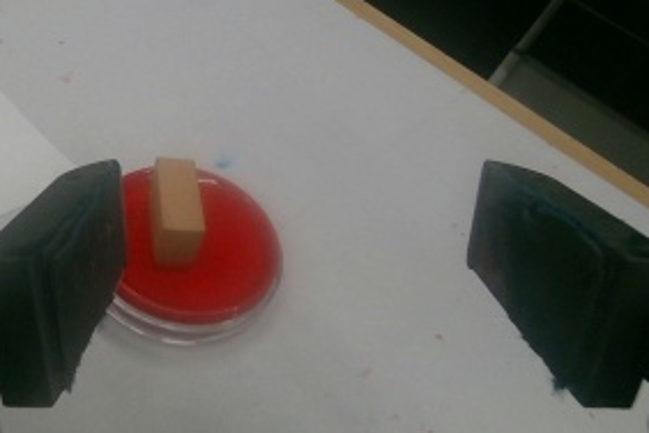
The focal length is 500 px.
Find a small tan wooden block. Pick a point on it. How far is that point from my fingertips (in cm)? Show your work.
Where the fingertips would meet: at (298, 206), depth: about 11.2 cm
Small tan wooden block: at (176, 199), depth: about 17.5 cm
Forward = object depth - fingertip depth = 17.5 - 11.2 = 6.3 cm
Right of the fingertips: about -3.8 cm
Down from the fingertips: about 0.1 cm
Distance = sqrt(forward^2 + right^2 + down^2) = sqrt(6.3^2 + (-3.8)^2 + 0.1^2) = 7.4 cm
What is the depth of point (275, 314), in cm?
20.1
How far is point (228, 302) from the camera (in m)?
0.18
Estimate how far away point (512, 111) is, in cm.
47.4
